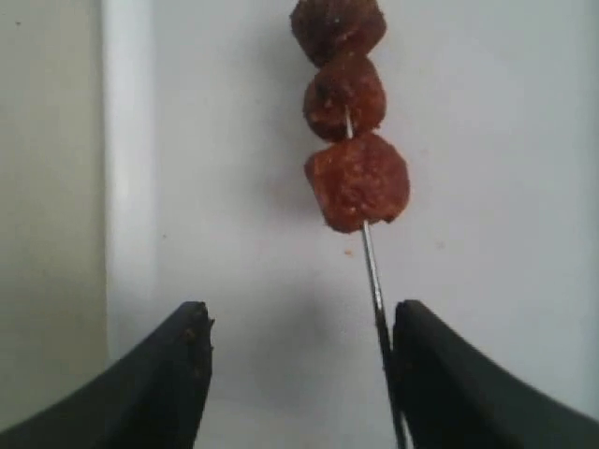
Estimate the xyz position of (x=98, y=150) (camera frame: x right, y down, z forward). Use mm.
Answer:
(-89, -25, 207)

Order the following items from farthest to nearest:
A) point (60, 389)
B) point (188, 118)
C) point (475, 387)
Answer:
point (60, 389)
point (188, 118)
point (475, 387)

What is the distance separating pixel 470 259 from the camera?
133 mm

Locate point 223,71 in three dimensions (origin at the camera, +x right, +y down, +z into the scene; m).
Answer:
(-0.029, -0.051, 0.177)

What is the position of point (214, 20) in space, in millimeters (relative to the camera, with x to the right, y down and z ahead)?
(-32, -72, 180)

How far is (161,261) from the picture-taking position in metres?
0.185

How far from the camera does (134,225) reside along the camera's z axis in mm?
188

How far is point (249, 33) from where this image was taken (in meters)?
0.172

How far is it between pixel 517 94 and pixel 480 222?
0.036 m

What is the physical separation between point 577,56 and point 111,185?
0.550 feet

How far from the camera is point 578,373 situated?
0.122m

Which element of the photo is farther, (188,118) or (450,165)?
(188,118)

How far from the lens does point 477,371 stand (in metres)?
0.083

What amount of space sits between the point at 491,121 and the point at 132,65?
0.142 metres

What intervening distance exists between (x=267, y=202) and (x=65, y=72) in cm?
12.7

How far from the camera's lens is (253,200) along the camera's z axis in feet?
0.546

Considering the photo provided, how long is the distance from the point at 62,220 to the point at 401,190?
0.171 m

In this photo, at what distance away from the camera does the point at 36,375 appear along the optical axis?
225mm

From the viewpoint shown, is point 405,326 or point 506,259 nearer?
point 405,326

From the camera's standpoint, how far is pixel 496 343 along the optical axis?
0.130 meters

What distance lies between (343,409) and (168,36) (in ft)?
0.510

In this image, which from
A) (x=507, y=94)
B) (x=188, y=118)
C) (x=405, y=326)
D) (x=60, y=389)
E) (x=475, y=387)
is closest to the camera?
(x=475, y=387)
